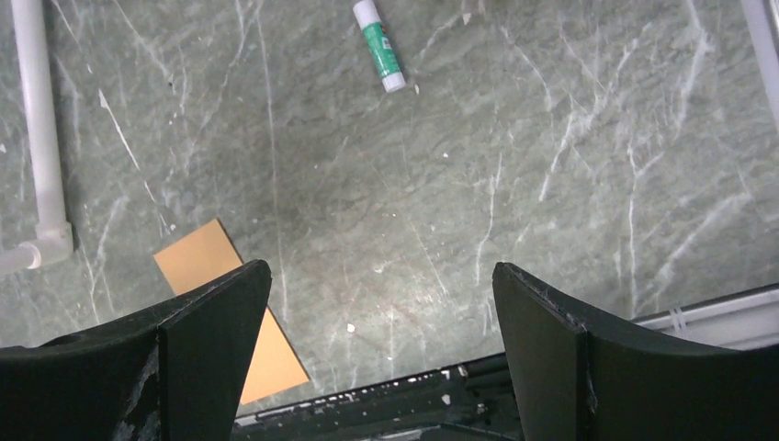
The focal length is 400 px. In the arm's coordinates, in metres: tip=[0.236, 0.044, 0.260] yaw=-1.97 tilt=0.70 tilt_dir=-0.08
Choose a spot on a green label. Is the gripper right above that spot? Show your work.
Green label: at (377, 39)
Going straight down, the gripper lands at: (457, 185)
Gap right in the image ~ -0.074 m
Gap up in the image ~ 0.134 m
Image right, in the arm's axes = (cos(yaw), sin(yaw)) = (cos(-1.97), sin(-1.97)) = (-0.389, -0.921)
Image up, in the arm's axes = (-sin(yaw), cos(yaw)) = (0.921, -0.389)
Move = gap right * image right + gap up * image up = -0.074 * (-0.389, -0.921) + 0.134 * (0.921, -0.389) = (0.152, 0.016) m
Target = tip + move = (0.236, 0.044) + (0.152, 0.016) = (0.388, 0.060) m
Length of the move = sqrt(0.152**2 + 0.016**2) = 0.153 m
Lined up (within 0.02 m)? 0.153 >= 0.02, so no
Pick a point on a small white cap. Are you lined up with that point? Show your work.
Small white cap: at (393, 82)
Going straight down, the gripper lands at: (457, 185)
Gap right in the image ~ -0.059 m
Gap up in the image ~ 0.097 m
Image right, in the arm's axes = (cos(yaw), sin(yaw)) = (cos(-1.97), sin(-1.97)) = (-0.389, -0.921)
Image up, in the arm's axes = (-sin(yaw), cos(yaw)) = (0.921, -0.389)
Move = gap right * image right + gap up * image up = -0.059 * (-0.389, -0.921) + 0.097 * (0.921, -0.389) = (0.112, 0.017) m
Target = tip + move = (0.236, 0.044) + (0.112, 0.017) = (0.348, 0.061) m
Length of the move = sqrt(0.112**2 + 0.017**2) = 0.113 m
Lined up (within 0.02 m)? 0.113 >= 0.02, so no
